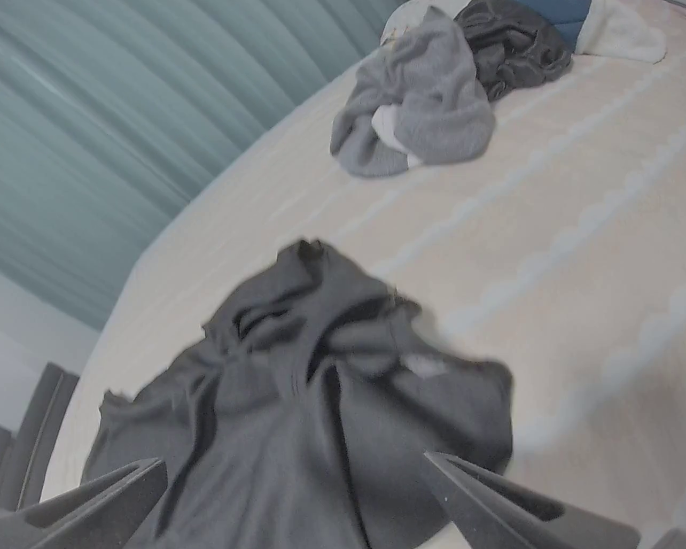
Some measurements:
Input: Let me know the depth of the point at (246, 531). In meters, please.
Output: 0.123 meters
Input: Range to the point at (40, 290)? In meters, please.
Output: 1.423 meters
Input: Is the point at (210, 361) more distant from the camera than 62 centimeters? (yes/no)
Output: no
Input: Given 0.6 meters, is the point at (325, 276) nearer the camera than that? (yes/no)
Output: yes
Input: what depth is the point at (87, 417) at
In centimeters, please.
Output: 40.1 centimeters
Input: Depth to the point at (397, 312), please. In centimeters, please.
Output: 13.3 centimeters
